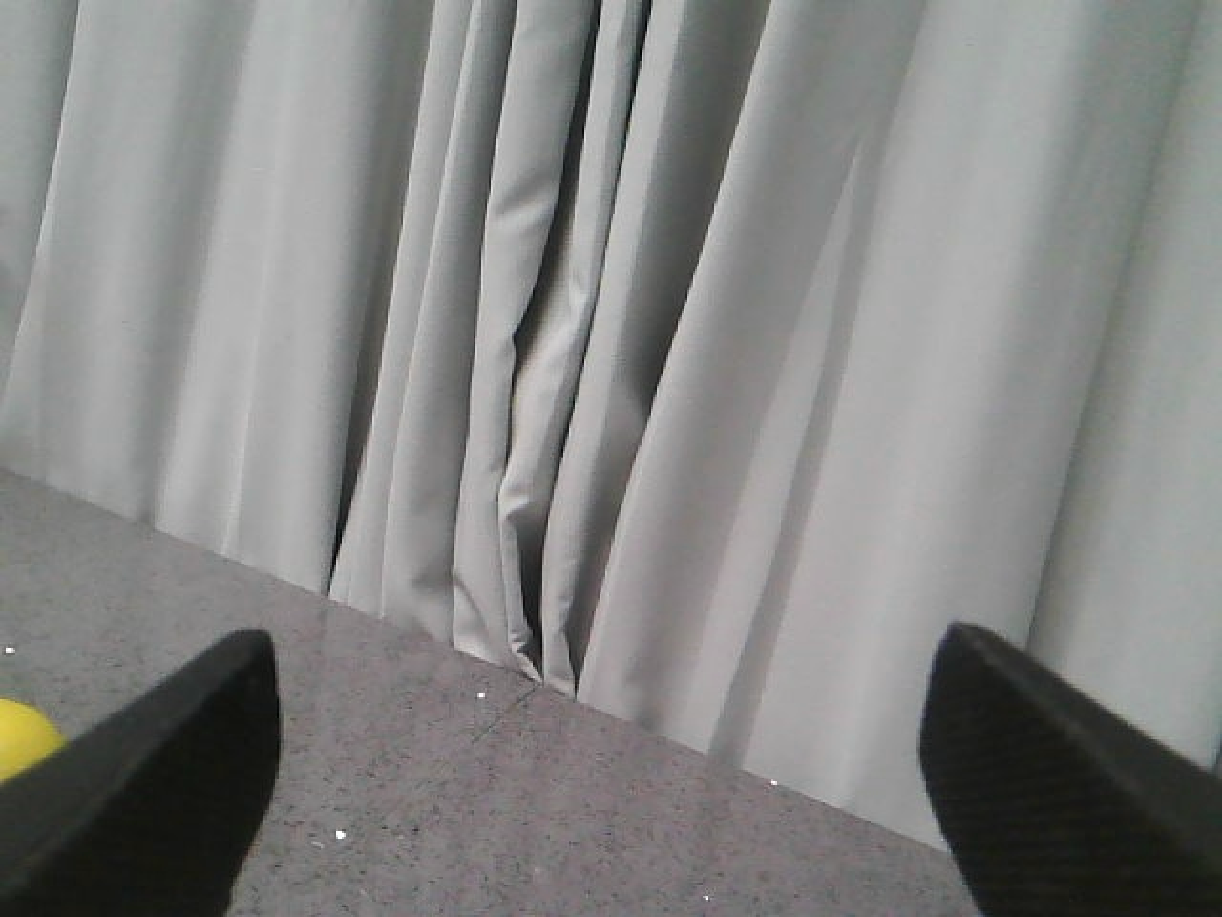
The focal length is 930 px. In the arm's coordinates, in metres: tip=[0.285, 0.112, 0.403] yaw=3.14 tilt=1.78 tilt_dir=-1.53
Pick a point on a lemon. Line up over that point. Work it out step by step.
Lemon: at (31, 736)
Spot straight below the gripper: below the picture
Gap right in the picture ≈ -0.217 m
Gap up in the picture ≈ 0.265 m
Picture right, in the arm's axes = (cos(yaw), sin(yaw)) = (cos(3.14), sin(3.14)) = (-1.000, 0.002)
Picture up, in the arm's axes = (-sin(yaw), cos(yaw)) = (-0.002, -1.000)
Move = gap right * picture right + gap up * picture up = -0.217 * (-1.000, 0.002) + 0.265 * (-0.002, -1.000) = (0.216, -0.265) m
Goal = tip + move = (0.285, 0.112) + (0.216, -0.265) = (0.501, -0.153) m
Length of the move = sqrt(0.216^2 + (-0.265)^2) = 0.342 m
Lined up before moving (within 0.02 m)? 0.342 >= 0.02, so no
